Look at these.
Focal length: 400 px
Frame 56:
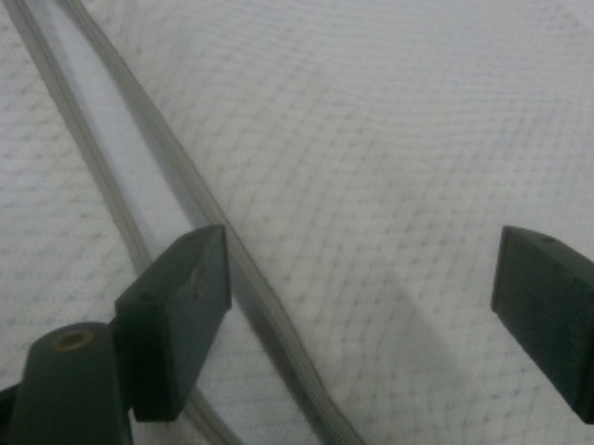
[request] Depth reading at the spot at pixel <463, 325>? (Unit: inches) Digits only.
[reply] 5.1
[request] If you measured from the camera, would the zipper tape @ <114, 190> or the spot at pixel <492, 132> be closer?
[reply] zipper tape @ <114, 190>
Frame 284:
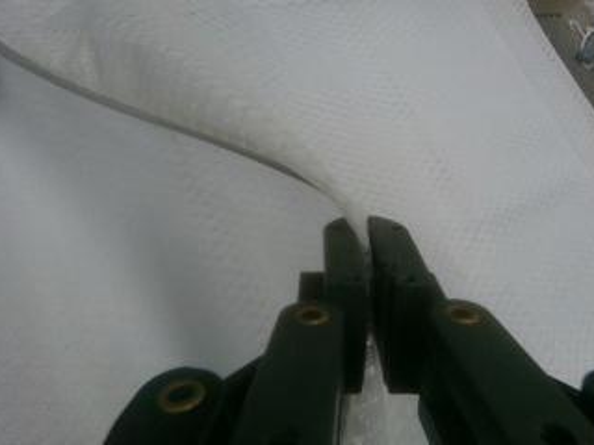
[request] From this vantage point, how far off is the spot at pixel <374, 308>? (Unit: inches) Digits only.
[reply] 3.5
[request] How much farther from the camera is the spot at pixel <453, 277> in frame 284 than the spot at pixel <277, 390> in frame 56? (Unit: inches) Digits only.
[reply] 4.7
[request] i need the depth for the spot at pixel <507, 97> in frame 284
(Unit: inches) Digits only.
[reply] 11.8
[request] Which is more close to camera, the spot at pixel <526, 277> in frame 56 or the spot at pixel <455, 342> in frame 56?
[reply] spot at pixel <526, 277> in frame 56
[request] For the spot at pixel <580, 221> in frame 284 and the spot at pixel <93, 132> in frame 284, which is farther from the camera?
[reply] spot at pixel <580, 221> in frame 284
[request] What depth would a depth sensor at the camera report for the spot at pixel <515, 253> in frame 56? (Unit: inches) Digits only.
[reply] 3.5
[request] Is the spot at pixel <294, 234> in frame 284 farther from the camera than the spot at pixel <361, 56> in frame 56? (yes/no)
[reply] yes
